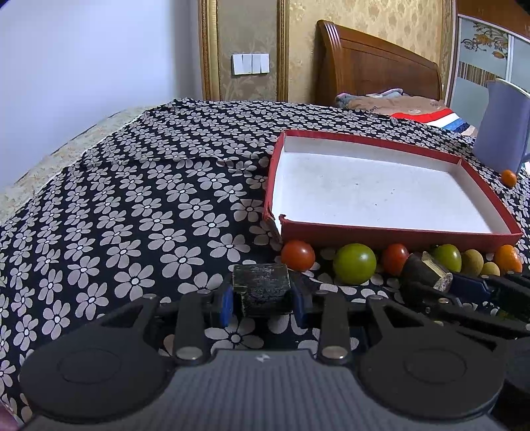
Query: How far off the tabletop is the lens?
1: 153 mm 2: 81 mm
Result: 1: 153 mm
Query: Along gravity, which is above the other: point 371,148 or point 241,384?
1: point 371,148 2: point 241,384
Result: 2: point 241,384
